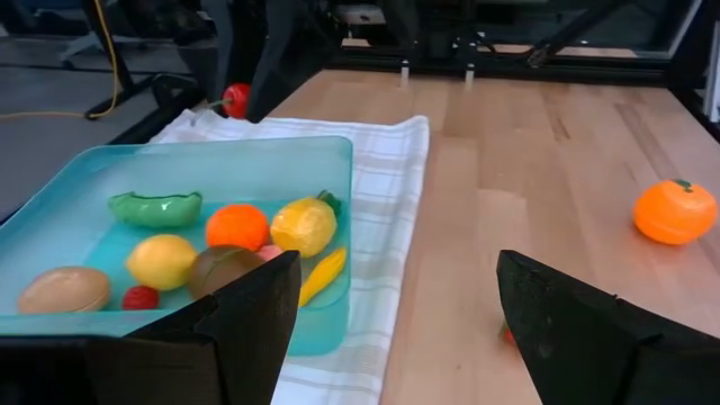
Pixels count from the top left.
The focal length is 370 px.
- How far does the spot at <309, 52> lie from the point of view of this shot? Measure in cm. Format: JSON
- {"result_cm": 23.9}
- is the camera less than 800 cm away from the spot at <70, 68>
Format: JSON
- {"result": true}
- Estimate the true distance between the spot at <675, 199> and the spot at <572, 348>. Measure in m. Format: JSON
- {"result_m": 0.315}
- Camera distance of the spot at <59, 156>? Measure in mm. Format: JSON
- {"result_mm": 2030}
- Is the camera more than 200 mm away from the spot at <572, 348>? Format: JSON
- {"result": false}
